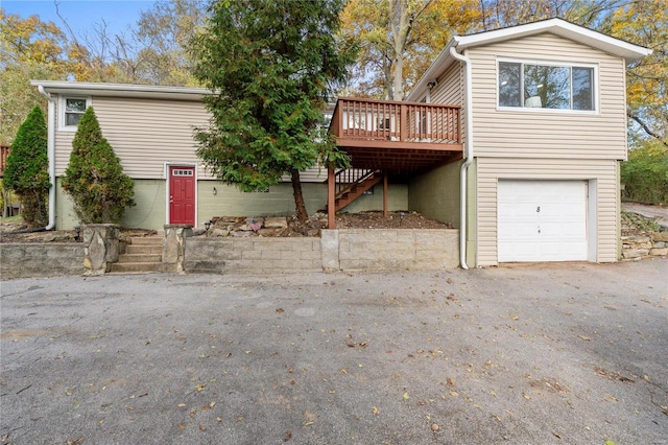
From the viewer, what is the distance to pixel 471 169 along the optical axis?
628 centimetres

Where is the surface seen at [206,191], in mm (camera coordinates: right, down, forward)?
(-4060, -978, 8602)

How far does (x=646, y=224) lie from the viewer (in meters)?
7.54

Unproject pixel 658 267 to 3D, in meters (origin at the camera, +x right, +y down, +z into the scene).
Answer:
(7.12, 1.00, 5.95)

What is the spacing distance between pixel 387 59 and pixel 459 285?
12934 mm

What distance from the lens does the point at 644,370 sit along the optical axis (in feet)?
8.22

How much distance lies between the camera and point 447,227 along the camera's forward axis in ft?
22.2

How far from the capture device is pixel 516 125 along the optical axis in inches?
250

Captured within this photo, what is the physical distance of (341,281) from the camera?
17.3 ft

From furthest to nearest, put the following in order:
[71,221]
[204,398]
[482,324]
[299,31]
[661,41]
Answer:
1. [661,41]
2. [71,221]
3. [299,31]
4. [482,324]
5. [204,398]

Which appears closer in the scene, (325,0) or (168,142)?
(325,0)

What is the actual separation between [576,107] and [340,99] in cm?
575

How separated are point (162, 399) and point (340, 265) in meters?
4.27

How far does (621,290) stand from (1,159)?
1574 cm

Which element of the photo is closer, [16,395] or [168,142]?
[16,395]

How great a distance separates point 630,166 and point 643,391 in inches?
568

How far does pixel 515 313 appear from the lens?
380cm

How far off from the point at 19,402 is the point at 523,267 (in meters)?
7.83

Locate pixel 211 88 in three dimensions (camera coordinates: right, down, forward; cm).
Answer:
(-268, -294, 593)

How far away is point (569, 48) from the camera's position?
259 inches

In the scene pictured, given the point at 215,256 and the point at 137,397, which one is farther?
the point at 215,256

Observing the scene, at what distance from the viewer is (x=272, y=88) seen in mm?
5383

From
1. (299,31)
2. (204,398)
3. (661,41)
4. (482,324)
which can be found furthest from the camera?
(661,41)
